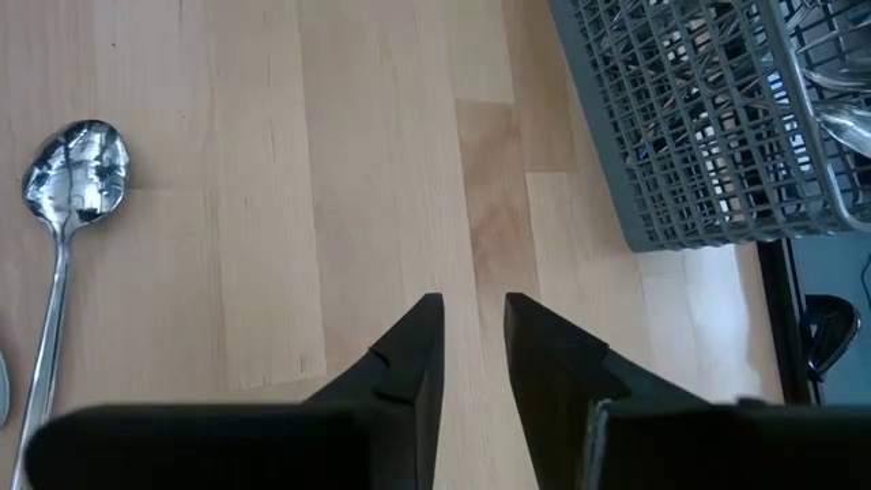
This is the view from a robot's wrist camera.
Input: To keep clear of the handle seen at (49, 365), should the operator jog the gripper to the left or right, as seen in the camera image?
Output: right
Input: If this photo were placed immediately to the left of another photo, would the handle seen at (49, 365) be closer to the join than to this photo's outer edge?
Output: no
